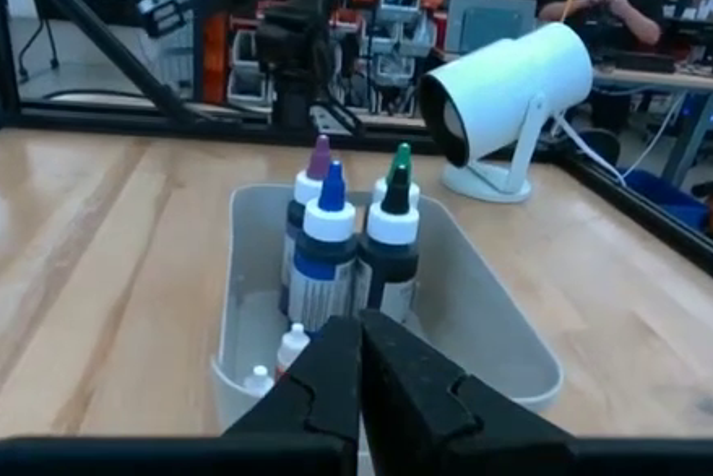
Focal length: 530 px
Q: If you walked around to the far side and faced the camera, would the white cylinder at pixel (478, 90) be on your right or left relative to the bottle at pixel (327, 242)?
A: Left
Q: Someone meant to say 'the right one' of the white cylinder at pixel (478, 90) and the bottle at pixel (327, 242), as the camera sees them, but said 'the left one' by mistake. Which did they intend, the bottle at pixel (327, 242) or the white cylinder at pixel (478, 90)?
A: The white cylinder
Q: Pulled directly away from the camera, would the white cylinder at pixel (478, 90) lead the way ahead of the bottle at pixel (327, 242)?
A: Yes
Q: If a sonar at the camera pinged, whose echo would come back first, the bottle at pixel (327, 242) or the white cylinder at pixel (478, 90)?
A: The bottle
